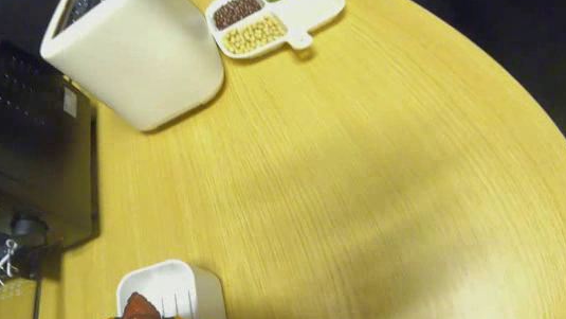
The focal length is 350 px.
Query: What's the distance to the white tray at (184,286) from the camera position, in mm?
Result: 223mm
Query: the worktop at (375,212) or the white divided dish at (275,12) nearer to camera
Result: the worktop
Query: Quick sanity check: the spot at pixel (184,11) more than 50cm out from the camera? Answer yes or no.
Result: no
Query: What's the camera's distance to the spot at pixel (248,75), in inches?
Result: 13.4in
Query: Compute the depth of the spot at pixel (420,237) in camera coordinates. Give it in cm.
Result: 21.4cm
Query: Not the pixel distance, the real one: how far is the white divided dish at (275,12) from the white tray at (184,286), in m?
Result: 0.309m
